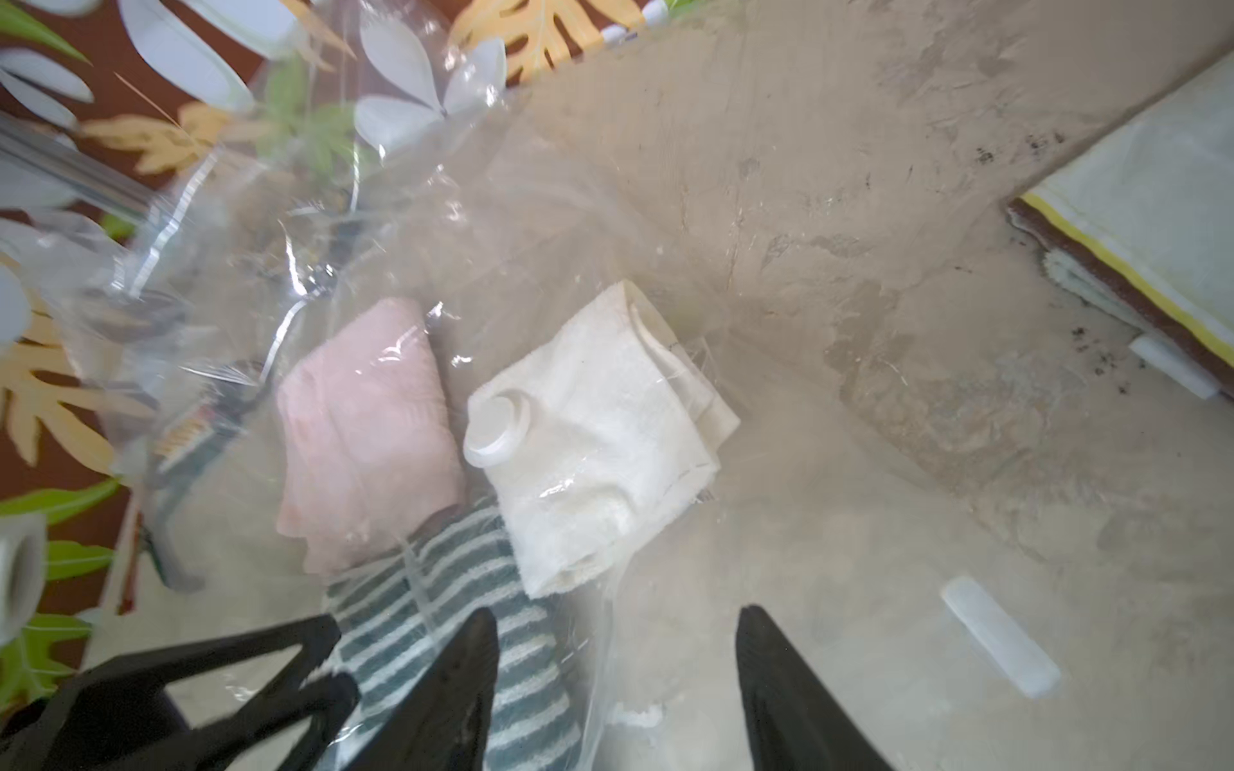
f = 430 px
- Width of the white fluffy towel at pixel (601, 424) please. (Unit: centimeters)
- 14.7cm.
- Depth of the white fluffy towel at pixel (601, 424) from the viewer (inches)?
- 10.7in.
